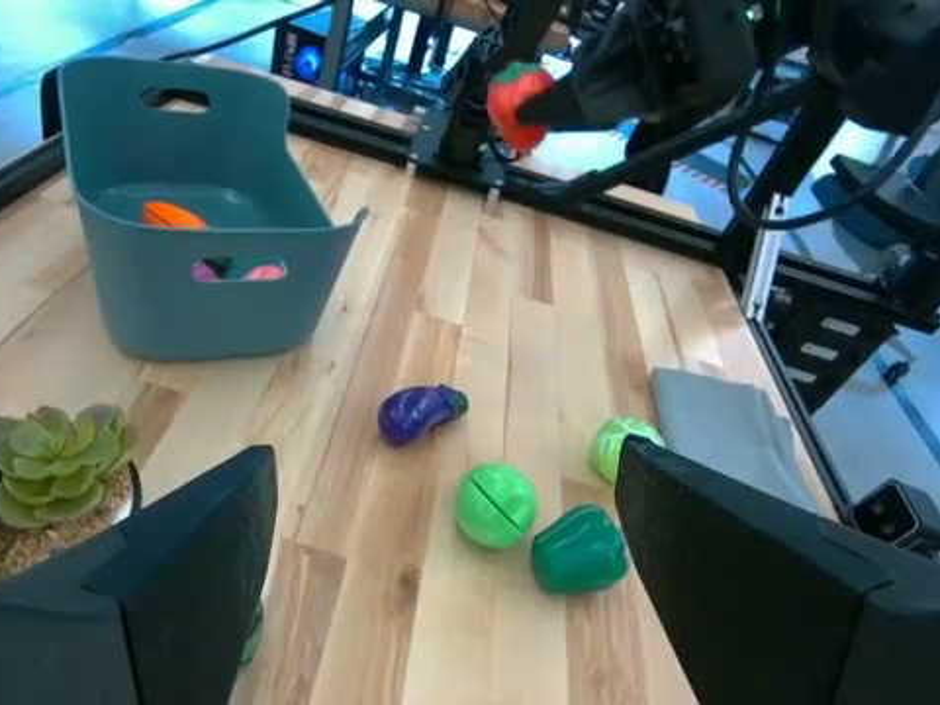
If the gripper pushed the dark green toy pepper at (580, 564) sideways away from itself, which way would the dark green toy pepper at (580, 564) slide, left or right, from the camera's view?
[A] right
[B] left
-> A
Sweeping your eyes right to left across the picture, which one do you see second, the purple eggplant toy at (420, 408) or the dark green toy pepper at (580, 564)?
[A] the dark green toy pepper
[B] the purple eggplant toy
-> B
